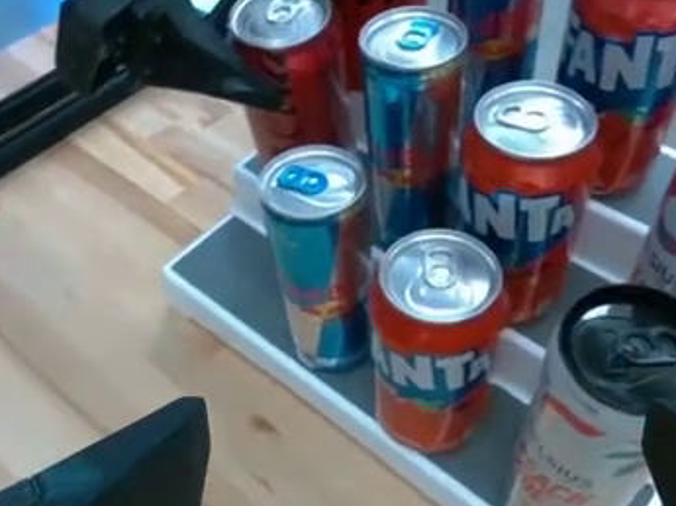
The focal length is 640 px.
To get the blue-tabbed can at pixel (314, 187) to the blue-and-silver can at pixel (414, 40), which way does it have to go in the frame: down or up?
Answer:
up
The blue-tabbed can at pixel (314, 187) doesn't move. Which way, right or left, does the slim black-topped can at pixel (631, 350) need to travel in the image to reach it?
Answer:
left
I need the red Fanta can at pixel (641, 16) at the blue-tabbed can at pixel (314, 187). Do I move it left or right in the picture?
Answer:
left
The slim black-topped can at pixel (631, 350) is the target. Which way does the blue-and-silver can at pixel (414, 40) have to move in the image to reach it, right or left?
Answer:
right
